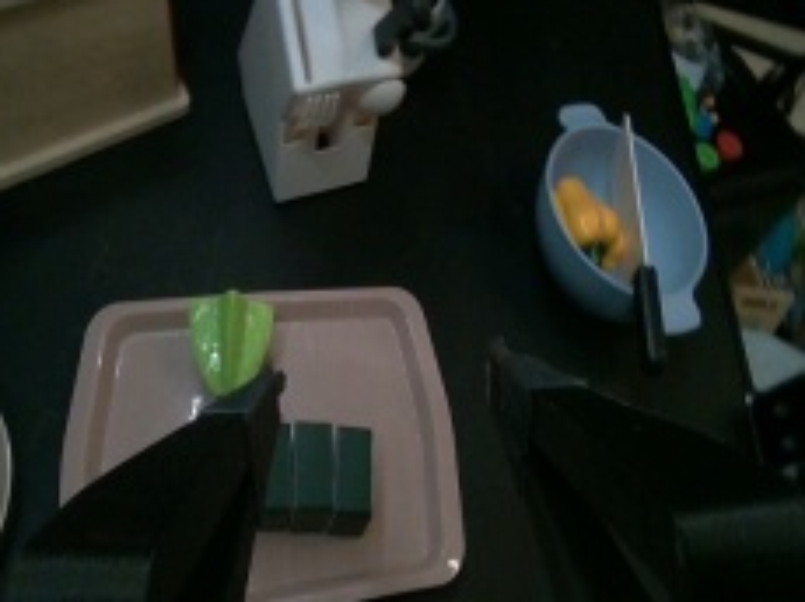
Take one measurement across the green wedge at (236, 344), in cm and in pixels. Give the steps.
Actual size ≈ 4.1 cm
Edge pixels: (194, 344), (267, 344)
Size in the image = 267 - 194 = 73 px
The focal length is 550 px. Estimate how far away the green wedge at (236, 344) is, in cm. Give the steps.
Distance = focal length * actual size / size in the image = 550 * 4.1 / 73 = 30.9 cm
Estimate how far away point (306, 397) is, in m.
0.336
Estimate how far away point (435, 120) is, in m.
0.457
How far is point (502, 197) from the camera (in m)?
0.435
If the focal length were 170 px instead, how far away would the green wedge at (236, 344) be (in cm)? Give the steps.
Distance = focal length * actual size / size in the image = 170 * 4.1 / 73 = 9.5 cm
